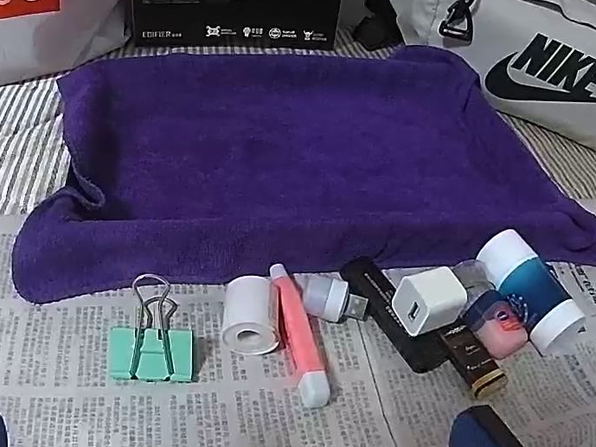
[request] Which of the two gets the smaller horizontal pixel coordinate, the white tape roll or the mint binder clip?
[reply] the mint binder clip
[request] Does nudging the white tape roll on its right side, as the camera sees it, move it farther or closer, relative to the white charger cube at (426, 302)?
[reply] farther
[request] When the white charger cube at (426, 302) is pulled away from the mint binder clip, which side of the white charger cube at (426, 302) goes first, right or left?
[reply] right
